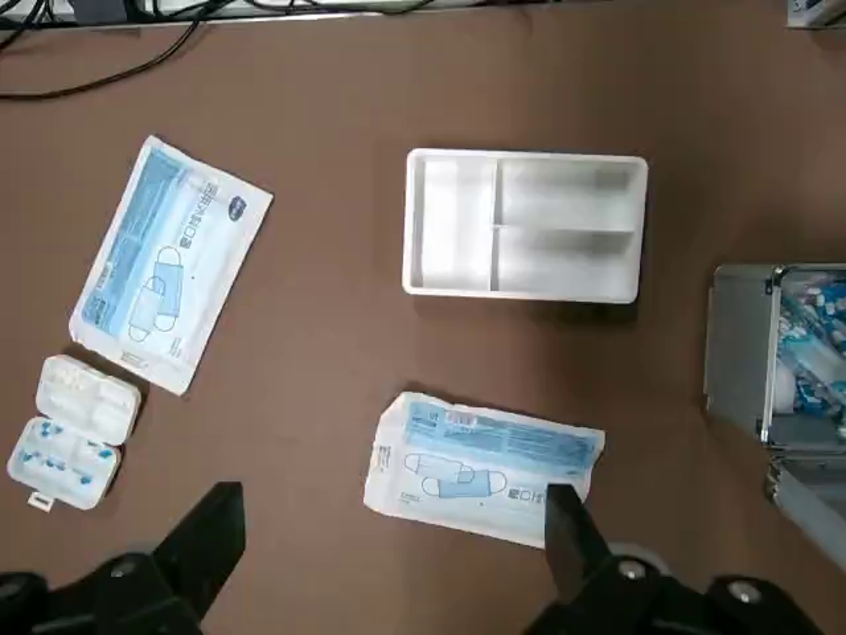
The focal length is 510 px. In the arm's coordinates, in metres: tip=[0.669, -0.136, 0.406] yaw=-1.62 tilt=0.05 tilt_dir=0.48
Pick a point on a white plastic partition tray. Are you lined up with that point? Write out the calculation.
White plastic partition tray: at (521, 225)
Going straight down, the gripper lands at: (433, 340)
Error right in the picture: about 0.092 m
Error up in the picture: about 0.122 m
Picture right, in the arm's axes = (cos(yaw), sin(yaw)) = (cos(-1.62), sin(-1.62)) = (-0.049, -0.999)
Picture up, in the arm's axes = (-sin(yaw), cos(yaw)) = (0.999, -0.049)
Move = error right * picture right + error up * picture up = 0.092 * (-0.049, -0.999) + 0.122 * (0.999, -0.049) = (0.117, -0.098) m
Goal = tip + move = (0.669, -0.136) + (0.117, -0.098) = (0.786, -0.234) m
Distance to move = sqrt(0.117^2 + (-0.098)^2) = 0.153 m
Lined up (within 0.02 m)? 0.153 >= 0.02, so no
